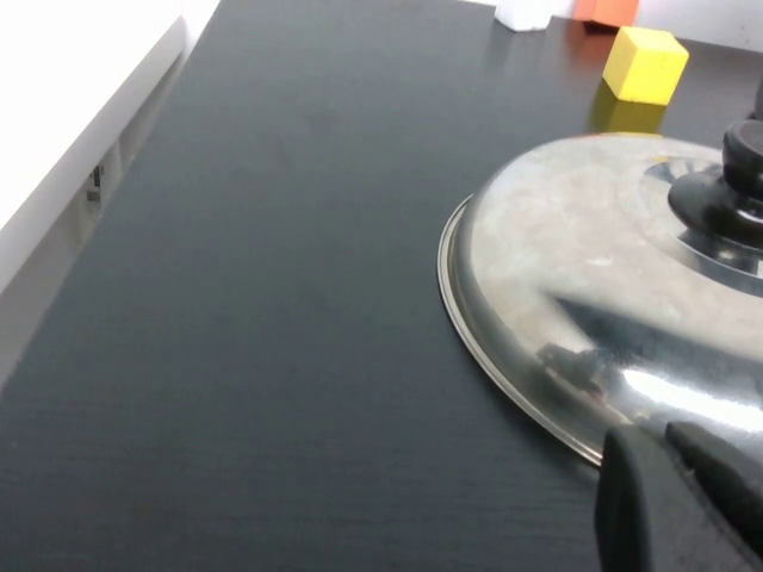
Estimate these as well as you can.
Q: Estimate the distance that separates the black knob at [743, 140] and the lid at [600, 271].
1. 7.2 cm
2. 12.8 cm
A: 1. 7.2 cm
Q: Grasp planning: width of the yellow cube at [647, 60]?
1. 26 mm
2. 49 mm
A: 2. 49 mm
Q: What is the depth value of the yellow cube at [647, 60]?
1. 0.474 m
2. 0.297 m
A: 1. 0.474 m
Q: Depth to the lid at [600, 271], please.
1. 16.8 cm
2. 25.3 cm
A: 2. 25.3 cm
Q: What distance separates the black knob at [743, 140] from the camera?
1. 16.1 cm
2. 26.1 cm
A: 2. 26.1 cm
